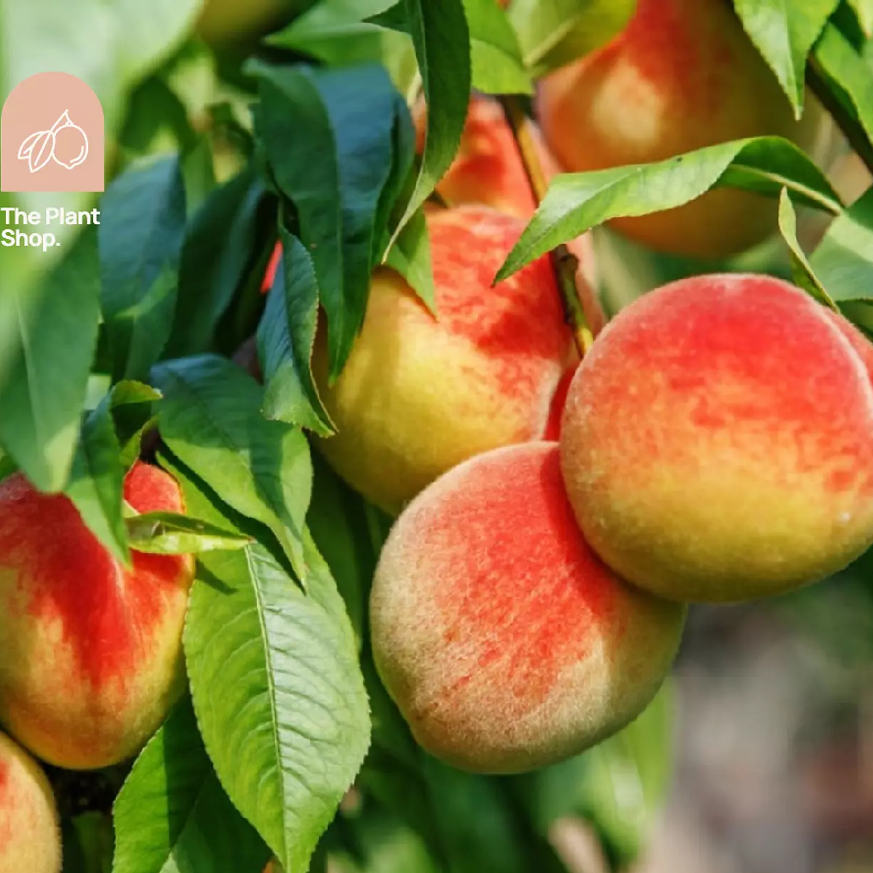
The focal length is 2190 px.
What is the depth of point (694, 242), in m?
0.568
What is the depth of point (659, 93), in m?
0.552
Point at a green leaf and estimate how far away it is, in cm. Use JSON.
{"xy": [274, 695], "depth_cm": 45.9}
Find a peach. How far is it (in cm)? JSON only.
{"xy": [732, 440], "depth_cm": 44.5}
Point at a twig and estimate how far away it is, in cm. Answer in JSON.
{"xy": [560, 252], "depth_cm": 51.8}
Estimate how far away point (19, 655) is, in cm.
46.3
